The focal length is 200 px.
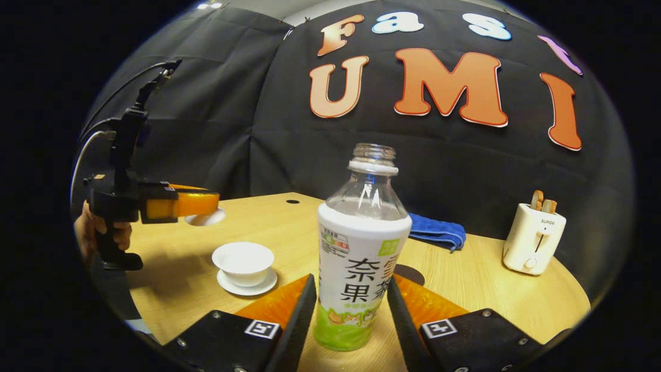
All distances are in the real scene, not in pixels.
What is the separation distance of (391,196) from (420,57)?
65.0 cm

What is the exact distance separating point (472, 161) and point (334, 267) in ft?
1.685

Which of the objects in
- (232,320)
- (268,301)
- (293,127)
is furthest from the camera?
(293,127)

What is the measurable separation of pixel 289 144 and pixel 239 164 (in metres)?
0.325

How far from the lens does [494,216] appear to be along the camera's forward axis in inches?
15.47

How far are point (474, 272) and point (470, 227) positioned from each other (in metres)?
0.237

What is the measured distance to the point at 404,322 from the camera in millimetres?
73

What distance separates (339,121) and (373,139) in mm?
158

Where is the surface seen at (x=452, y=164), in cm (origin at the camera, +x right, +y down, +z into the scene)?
(33.9, -7.3, 45.7)

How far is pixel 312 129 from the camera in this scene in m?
0.749

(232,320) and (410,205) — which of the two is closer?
(232,320)

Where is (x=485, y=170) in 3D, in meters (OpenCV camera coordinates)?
(0.421, -0.055, 0.394)

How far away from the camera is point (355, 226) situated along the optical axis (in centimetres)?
9.3

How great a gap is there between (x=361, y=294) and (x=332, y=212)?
0.065 metres

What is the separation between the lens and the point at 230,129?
0.869 meters

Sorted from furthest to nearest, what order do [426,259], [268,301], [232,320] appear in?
[426,259] → [268,301] → [232,320]

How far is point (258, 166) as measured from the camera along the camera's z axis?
34.75 inches

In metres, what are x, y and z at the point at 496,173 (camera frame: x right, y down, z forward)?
(0.448, -0.047, 0.374)

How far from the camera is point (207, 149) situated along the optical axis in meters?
0.856

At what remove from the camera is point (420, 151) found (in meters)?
0.510

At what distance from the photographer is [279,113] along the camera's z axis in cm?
82.1

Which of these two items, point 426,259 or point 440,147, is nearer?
point 426,259
